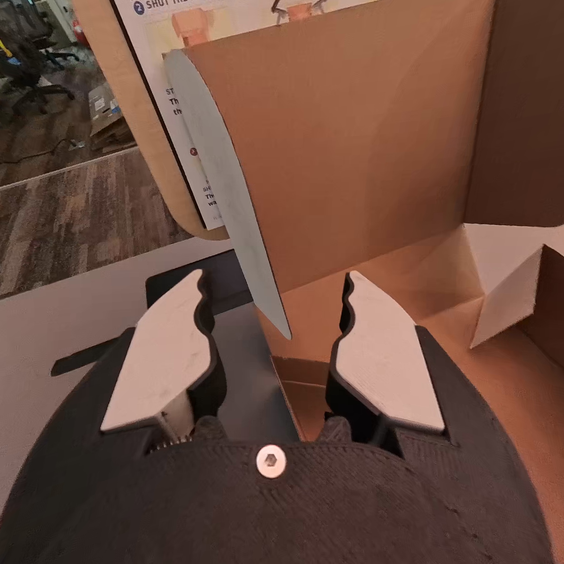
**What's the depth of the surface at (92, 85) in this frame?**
346.0 centimeters

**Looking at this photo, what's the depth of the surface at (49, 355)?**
35.5 centimeters

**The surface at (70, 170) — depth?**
215.2 centimeters

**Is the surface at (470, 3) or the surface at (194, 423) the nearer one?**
The surface at (194, 423)

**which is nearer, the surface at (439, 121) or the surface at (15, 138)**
The surface at (439, 121)

